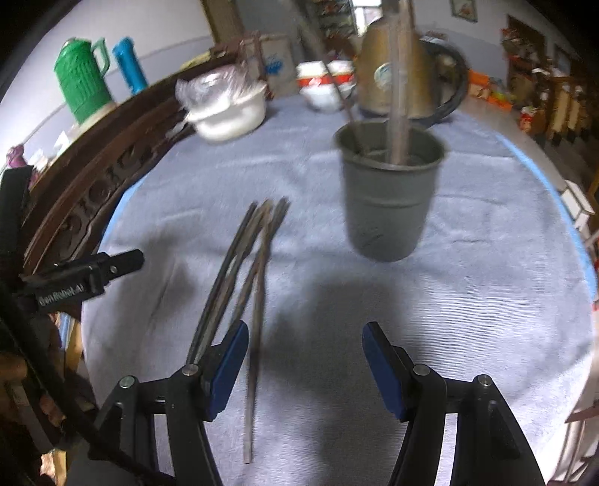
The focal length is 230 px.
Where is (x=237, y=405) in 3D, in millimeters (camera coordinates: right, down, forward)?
(-52, 111, 150)

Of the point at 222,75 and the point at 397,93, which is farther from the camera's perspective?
the point at 222,75

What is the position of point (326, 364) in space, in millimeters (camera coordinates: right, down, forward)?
(17, 74, 158)

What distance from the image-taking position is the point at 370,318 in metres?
0.171

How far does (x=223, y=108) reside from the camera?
1.090 feet

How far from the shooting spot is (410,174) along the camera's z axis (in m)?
0.119

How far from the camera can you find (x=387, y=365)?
7.8 cm

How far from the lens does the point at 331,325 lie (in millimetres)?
175

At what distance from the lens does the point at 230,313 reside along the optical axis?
0.643 feet

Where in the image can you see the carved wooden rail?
[93,179]

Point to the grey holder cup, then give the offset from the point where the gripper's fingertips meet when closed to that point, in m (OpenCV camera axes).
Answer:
(389, 202), offset (0.056, -0.077, 0.012)

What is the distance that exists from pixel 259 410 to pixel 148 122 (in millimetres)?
650

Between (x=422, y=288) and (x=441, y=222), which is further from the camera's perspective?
(x=441, y=222)

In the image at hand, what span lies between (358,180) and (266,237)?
0.125 meters

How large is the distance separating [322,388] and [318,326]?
49 mm

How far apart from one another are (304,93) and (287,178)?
0.854 ft

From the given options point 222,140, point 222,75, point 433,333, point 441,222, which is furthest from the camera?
point 222,140

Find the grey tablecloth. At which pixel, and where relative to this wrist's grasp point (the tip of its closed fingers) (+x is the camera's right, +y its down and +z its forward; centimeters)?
(468,299), offset (14.1, -0.6, 3.0)

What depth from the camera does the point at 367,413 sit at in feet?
0.434

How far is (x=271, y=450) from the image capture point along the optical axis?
0.416ft
